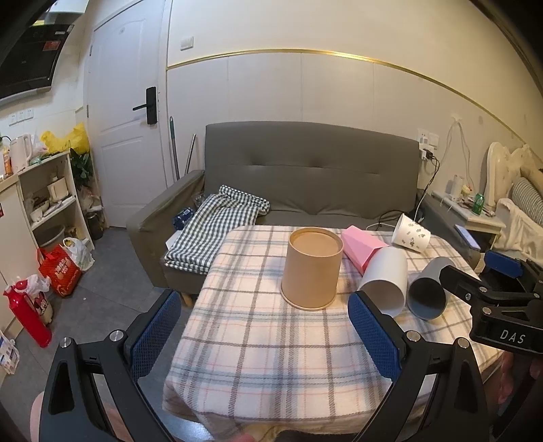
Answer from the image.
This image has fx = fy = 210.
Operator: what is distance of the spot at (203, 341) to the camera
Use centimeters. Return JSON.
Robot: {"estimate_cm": 22.4}
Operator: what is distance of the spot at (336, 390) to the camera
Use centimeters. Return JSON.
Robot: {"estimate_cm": 16.5}
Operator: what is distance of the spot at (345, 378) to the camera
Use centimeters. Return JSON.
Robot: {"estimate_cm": 17.6}
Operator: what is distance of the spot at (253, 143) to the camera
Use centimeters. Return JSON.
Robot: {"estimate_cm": 96.7}
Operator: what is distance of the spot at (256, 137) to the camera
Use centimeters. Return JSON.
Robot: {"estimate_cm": 95.5}
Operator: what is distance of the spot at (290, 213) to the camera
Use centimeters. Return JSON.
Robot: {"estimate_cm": 101.4}
